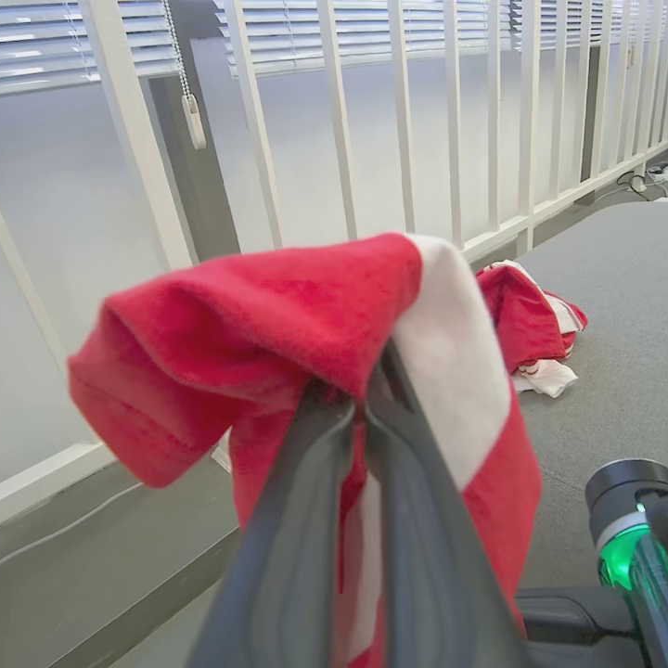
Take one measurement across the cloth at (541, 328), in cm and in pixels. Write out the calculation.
True size ≈ 15.0 cm
Endpoints: (521, 266), (562, 391)
Size in pixels = √((562 − 521)² + (391 − 266)²) = 132 px
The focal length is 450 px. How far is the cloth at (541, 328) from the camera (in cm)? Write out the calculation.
Depth = focal length × true size / size in pixels = 450 × 15.0 / 132 = 51.1 cm
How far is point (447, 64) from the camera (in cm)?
107.2
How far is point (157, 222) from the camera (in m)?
0.683
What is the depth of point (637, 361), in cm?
54.6
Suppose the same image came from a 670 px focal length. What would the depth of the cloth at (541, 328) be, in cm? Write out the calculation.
Depth = focal length × true size / size in pixels = 670 × 15.0 / 132 = 76.1 cm
